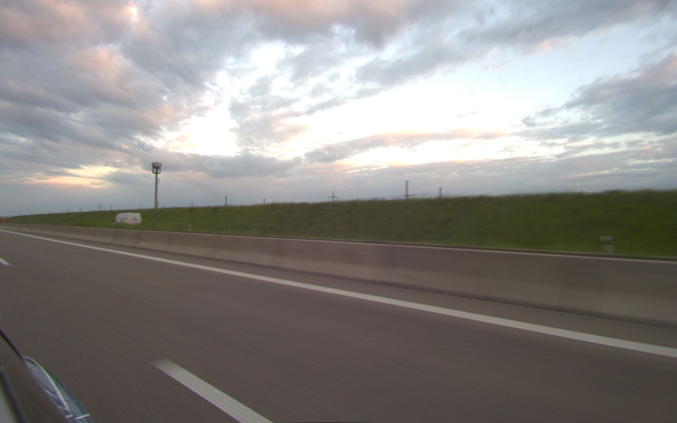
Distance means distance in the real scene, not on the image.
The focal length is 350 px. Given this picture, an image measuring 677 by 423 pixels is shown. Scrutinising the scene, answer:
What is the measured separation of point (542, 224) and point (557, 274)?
23164 mm

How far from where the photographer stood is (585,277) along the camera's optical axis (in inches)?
209

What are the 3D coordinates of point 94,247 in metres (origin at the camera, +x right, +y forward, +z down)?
(-12.43, 18.32, 1.89)

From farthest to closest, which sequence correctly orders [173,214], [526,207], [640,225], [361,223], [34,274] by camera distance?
1. [173,214]
2. [361,223]
3. [526,207]
4. [640,225]
5. [34,274]

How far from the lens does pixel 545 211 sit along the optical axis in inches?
1051

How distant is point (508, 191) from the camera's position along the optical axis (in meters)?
31.4

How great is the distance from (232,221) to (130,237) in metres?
36.1

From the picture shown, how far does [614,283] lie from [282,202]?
4890 centimetres

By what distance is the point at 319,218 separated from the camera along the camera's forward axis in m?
41.8

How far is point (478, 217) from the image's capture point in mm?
29408

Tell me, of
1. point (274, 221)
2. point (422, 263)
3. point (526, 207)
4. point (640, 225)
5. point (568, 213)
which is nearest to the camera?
point (422, 263)

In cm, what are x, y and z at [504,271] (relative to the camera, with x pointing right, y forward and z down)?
(291, 599, 101)

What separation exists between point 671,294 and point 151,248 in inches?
650

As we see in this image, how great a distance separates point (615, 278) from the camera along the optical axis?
504 cm

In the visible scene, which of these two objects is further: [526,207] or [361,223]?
[361,223]

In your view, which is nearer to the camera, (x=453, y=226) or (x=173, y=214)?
(x=453, y=226)

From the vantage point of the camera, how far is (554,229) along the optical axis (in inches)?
974

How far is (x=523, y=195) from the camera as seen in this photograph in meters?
29.8

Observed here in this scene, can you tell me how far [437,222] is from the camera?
102 feet

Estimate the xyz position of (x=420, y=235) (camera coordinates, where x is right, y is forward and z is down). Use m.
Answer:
(7.54, 30.40, 2.13)

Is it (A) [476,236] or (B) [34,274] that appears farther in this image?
(A) [476,236]

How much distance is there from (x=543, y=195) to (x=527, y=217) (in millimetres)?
3564

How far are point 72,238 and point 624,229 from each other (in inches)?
1432
